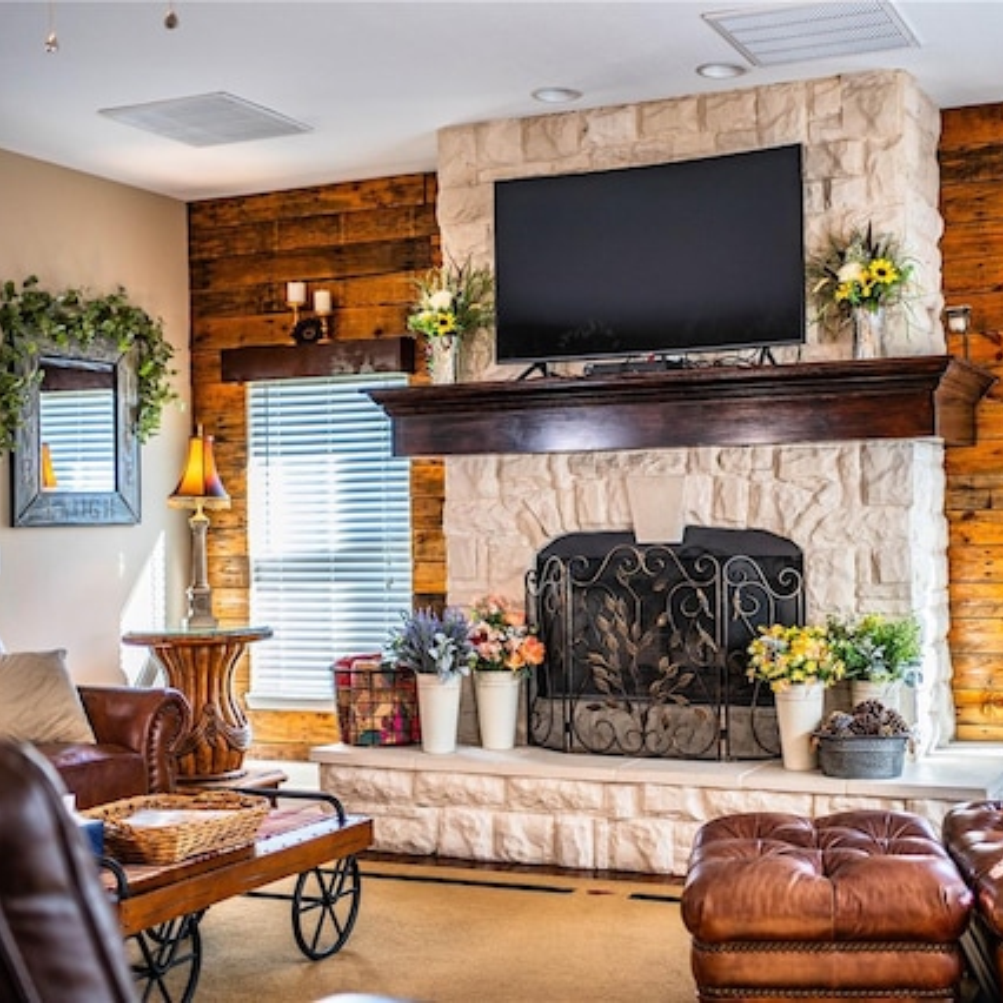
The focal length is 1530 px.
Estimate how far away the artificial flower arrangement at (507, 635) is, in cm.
563.7
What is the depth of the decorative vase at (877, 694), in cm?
519.5
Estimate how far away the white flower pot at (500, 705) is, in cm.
568.8
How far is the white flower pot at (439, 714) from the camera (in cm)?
565.6
